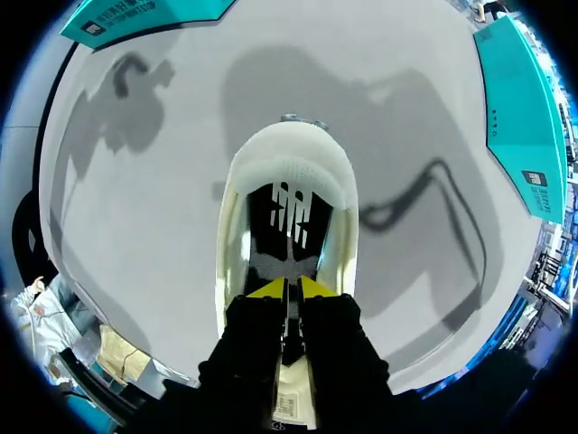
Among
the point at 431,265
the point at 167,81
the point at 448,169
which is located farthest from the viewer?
the point at 431,265

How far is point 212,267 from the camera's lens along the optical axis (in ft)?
0.619

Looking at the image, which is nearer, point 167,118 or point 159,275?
point 167,118

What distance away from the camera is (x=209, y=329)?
0.206m

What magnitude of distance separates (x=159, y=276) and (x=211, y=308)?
3.17 inches

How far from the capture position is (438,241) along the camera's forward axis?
0.618ft

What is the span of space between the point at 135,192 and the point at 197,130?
0.111 metres

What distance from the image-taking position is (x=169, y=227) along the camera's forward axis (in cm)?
18.0

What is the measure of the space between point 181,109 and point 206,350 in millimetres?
331

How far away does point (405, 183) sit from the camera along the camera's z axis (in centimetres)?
17.5

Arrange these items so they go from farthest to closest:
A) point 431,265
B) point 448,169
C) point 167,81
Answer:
point 431,265 > point 448,169 > point 167,81

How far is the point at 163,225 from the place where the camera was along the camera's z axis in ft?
0.589

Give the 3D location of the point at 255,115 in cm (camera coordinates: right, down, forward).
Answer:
(-3.6, -8.7, 16.2)

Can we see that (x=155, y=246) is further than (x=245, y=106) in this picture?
Yes

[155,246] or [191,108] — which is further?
[155,246]

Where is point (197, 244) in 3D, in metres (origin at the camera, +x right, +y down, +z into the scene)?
(-0.102, 0.038, 0.184)

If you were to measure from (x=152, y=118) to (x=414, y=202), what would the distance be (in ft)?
1.012

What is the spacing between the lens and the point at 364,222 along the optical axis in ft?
0.599

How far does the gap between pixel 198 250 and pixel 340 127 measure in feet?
0.625

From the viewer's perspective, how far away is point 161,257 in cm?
18.6

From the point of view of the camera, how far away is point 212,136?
0.540ft

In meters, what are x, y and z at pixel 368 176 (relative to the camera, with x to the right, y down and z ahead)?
(0.072, -0.031, 0.174)

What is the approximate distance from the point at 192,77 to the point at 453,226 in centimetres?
36.2
